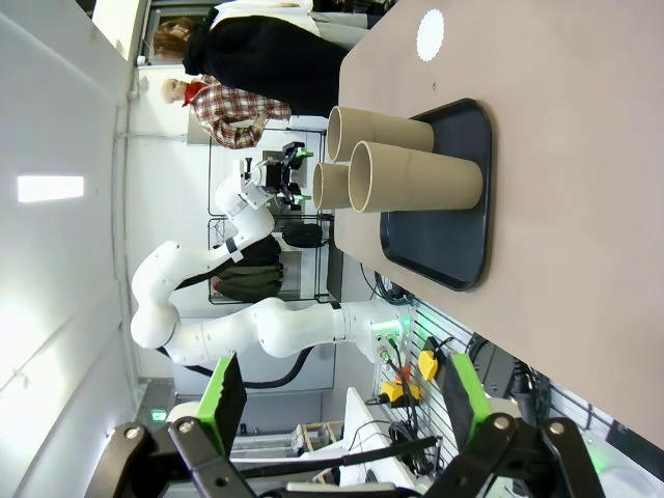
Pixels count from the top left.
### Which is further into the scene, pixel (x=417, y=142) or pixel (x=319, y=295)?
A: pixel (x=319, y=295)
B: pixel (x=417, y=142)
A

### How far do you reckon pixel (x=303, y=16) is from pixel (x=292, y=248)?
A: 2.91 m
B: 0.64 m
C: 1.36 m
A

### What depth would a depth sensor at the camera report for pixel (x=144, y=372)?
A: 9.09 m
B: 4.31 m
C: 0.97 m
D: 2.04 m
B

